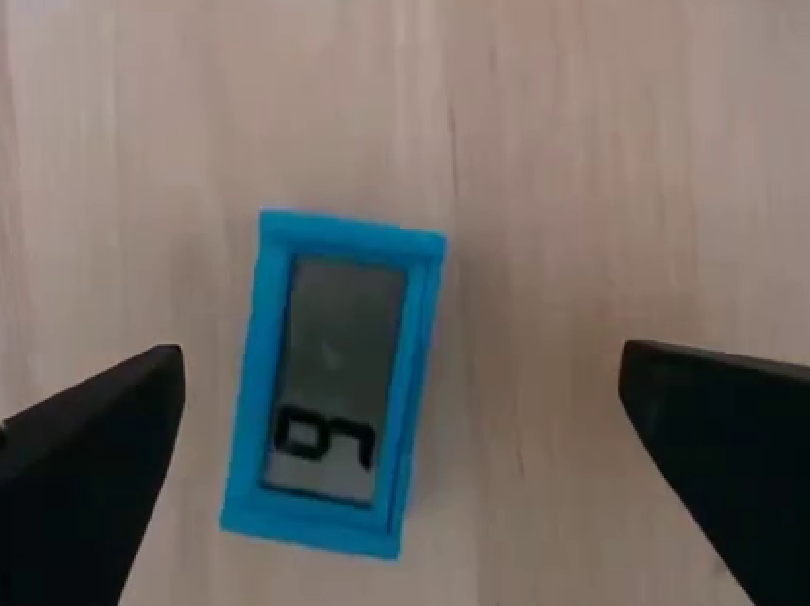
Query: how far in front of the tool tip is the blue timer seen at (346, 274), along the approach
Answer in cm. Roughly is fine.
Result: 2
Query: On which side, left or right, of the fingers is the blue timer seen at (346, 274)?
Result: left
